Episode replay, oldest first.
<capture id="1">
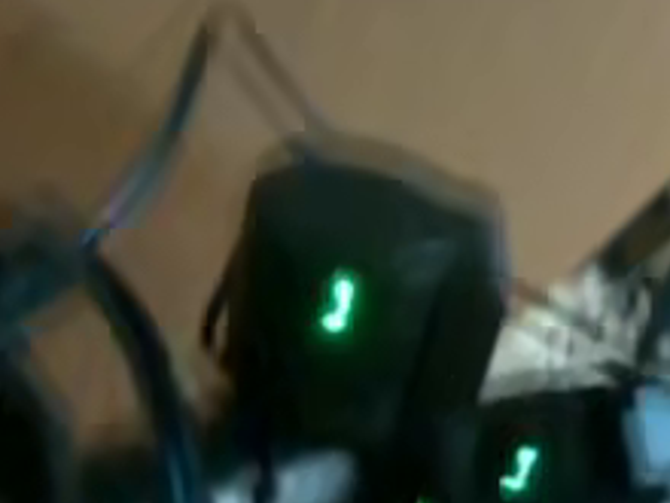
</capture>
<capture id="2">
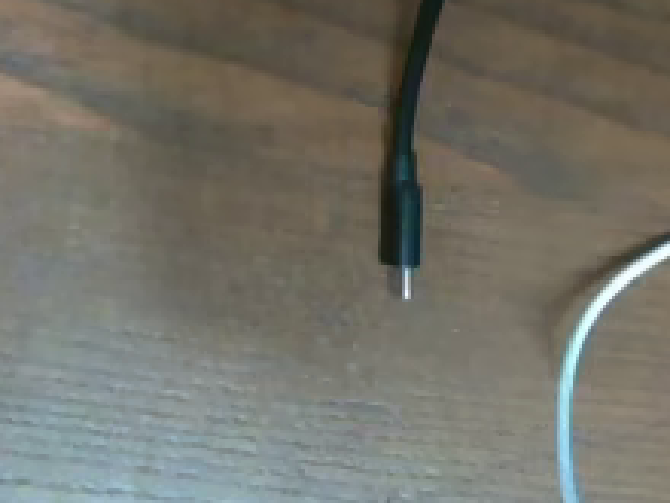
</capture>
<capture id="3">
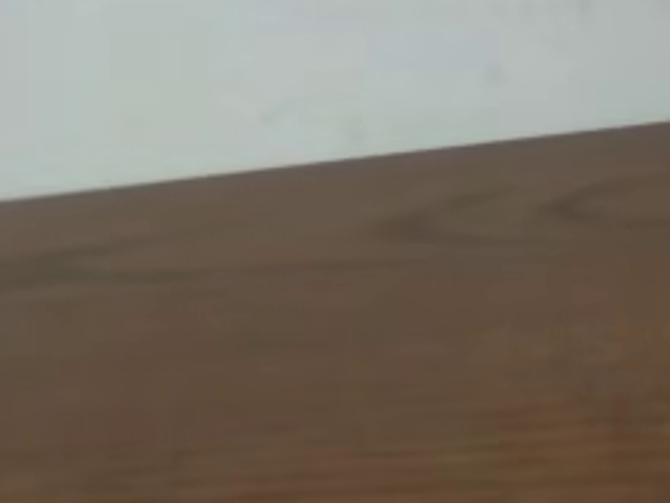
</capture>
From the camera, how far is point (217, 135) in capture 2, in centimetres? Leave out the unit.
22.3
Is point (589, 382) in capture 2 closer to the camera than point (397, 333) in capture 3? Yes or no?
yes
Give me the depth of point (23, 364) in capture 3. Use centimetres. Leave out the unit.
48.6
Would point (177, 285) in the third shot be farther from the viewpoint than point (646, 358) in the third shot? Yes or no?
yes
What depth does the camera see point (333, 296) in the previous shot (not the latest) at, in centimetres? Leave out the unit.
22.4
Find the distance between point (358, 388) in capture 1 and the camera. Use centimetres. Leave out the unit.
25.2
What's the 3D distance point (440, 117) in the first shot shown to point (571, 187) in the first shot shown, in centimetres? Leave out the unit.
12.5
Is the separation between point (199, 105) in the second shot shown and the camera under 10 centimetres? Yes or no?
no
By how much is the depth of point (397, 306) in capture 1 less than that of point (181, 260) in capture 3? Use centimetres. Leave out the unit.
30.4
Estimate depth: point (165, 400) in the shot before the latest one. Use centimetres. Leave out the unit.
22.1
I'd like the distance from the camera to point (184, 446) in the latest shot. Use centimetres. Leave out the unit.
40.6
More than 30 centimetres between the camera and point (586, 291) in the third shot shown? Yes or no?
yes
